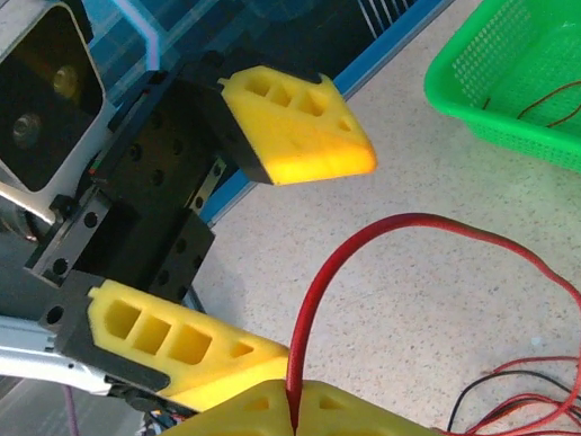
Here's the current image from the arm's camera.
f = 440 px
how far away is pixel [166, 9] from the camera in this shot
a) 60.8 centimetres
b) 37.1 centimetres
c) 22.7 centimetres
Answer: a)
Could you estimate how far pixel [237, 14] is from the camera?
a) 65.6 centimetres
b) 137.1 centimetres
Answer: a)
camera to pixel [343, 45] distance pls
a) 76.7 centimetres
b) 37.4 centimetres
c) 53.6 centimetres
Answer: a)
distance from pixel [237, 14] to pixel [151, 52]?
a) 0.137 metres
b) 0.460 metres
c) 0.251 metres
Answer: a)
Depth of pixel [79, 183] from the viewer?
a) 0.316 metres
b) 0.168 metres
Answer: b)
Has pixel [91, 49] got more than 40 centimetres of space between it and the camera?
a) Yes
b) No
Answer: a)
